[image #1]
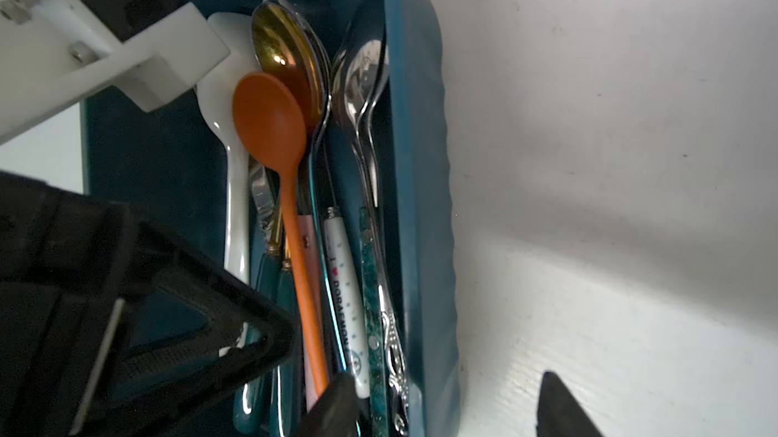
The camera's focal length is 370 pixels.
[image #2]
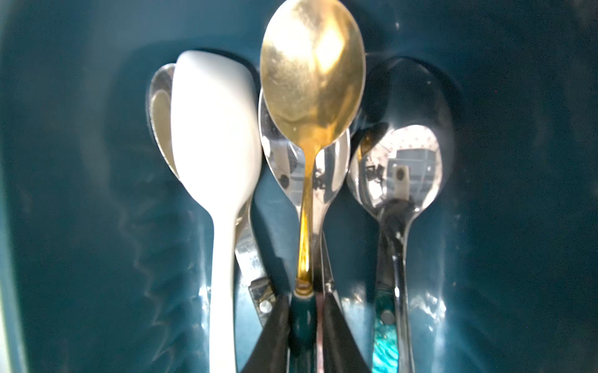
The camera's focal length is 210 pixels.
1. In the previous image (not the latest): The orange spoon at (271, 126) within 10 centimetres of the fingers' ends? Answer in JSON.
{"value": false}
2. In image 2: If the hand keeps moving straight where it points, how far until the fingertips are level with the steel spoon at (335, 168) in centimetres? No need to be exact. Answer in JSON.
{"value_cm": 2}
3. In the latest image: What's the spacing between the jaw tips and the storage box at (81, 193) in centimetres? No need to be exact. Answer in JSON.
{"value_cm": 9}
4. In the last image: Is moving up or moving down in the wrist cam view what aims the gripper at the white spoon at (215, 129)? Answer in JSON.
{"value": "up"}
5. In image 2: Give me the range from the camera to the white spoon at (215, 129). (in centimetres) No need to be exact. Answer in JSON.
{"value_cm": 9}
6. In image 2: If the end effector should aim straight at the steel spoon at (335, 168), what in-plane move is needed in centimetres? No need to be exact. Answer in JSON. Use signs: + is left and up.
{"left_cm": -1, "up_cm": 5}
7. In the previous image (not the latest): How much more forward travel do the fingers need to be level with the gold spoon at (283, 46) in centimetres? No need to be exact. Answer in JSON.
{"value_cm": 12}
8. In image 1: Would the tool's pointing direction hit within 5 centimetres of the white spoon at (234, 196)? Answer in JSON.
{"value": false}
